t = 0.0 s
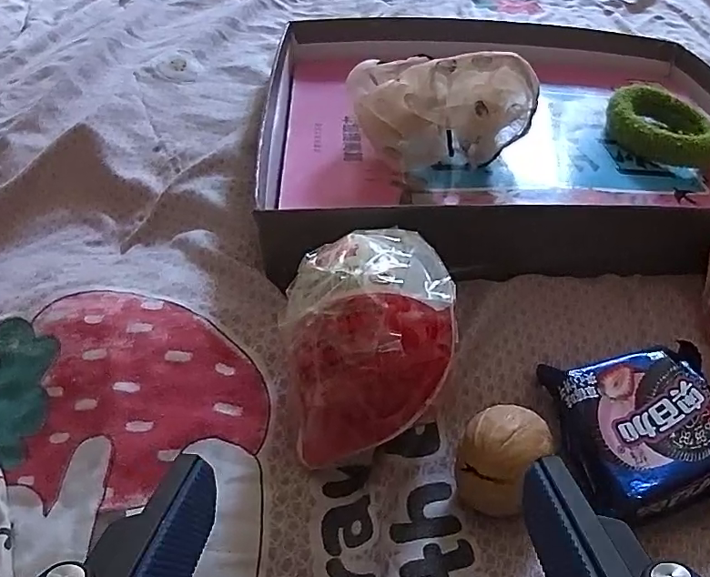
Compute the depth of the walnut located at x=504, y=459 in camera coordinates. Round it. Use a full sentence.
Judging by eye, the walnut located at x=504, y=459 is 14 cm from the camera.
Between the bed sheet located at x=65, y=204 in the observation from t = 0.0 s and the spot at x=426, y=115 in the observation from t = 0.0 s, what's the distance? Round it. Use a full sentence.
The bed sheet located at x=65, y=204 in the observation from t = 0.0 s and the spot at x=426, y=115 in the observation from t = 0.0 s sit about 18 cm from each other.
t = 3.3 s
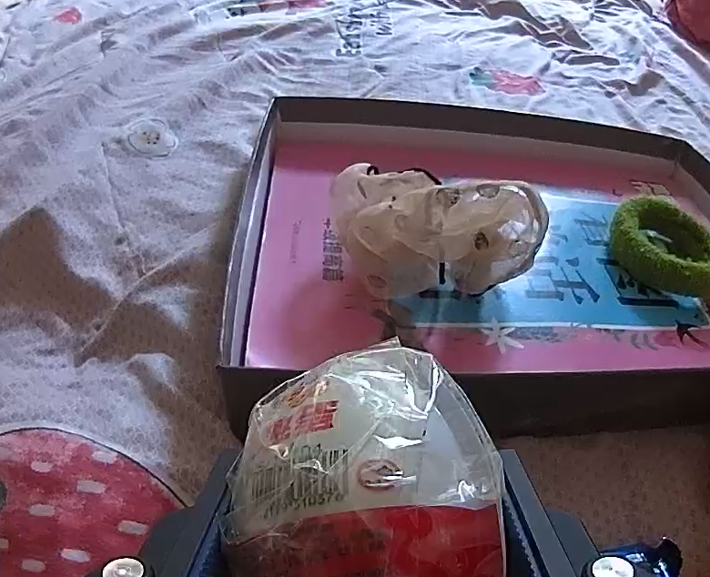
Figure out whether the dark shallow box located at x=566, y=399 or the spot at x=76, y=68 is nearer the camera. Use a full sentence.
The spot at x=76, y=68 and the dark shallow box located at x=566, y=399 differ in depth, and the closer of them is the dark shallow box located at x=566, y=399.
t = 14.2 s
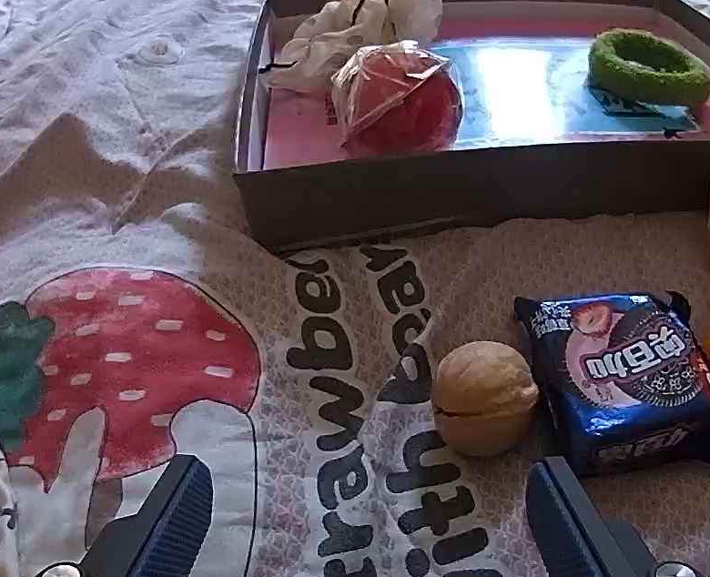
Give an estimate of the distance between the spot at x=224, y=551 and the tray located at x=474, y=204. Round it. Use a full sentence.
The direct distance between the spot at x=224, y=551 and the tray located at x=474, y=204 works out to 15 cm.
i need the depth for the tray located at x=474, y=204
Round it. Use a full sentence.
In camera coordinates, the tray located at x=474, y=204 has a depth of 21 cm.
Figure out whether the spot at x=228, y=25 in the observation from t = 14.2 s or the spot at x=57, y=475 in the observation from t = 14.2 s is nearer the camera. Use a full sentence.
In the depth comparison of the spot at x=57, y=475 in the observation from t = 14.2 s and the spot at x=228, y=25 in the observation from t = 14.2 s, the closer one is the spot at x=57, y=475 in the observation from t = 14.2 s.
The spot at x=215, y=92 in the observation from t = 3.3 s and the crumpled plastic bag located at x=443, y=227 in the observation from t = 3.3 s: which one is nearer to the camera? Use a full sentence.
From the camera's viewpoint, the closer of the spot at x=215, y=92 in the observation from t = 3.3 s and the crumpled plastic bag located at x=443, y=227 in the observation from t = 3.3 s is the crumpled plastic bag located at x=443, y=227 in the observation from t = 3.3 s.
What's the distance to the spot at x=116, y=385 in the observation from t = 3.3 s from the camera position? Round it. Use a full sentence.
The range from the camera to the spot at x=116, y=385 in the observation from t = 3.3 s is 20 cm.
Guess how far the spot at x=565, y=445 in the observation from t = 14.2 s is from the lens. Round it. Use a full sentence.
The distance between the lens and the spot at x=565, y=445 in the observation from t = 14.2 s is 14 cm.
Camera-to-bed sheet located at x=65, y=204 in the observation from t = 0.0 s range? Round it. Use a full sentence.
The camera depth at the bed sheet located at x=65, y=204 in the observation from t = 0.0 s is 26 cm.
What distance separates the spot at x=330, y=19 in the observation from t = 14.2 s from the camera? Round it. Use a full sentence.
Relative to the camera, the spot at x=330, y=19 in the observation from t = 14.2 s sits at a depth of 29 cm.
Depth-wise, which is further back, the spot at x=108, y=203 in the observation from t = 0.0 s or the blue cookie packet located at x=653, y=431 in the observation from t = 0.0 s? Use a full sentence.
Comparing how far the spot at x=108, y=203 in the observation from t = 0.0 s and the blue cookie packet located at x=653, y=431 in the observation from t = 0.0 s are from the camera, the farther is the spot at x=108, y=203 in the observation from t = 0.0 s.
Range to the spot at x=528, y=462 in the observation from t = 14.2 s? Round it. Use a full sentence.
The photo places the spot at x=528, y=462 in the observation from t = 14.2 s at a depth of 15 cm.
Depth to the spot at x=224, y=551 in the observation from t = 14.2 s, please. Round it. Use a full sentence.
The distance from the camera to the spot at x=224, y=551 in the observation from t = 14.2 s is 14 cm.
